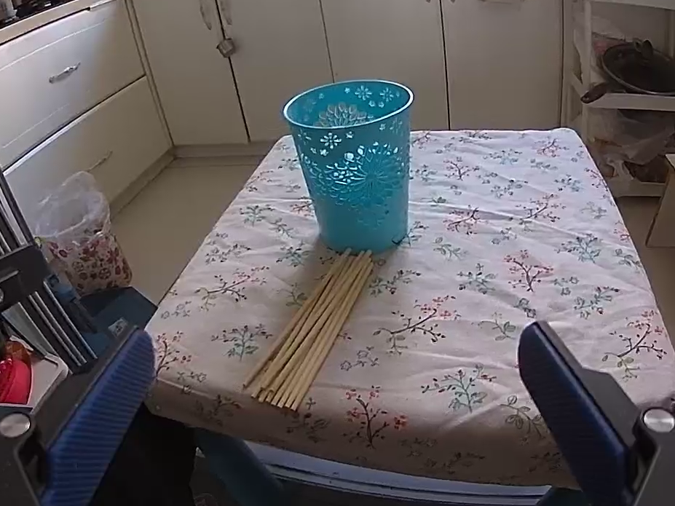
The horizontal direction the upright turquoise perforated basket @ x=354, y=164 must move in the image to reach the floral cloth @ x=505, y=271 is right.
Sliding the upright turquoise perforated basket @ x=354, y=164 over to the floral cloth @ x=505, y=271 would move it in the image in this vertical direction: down.
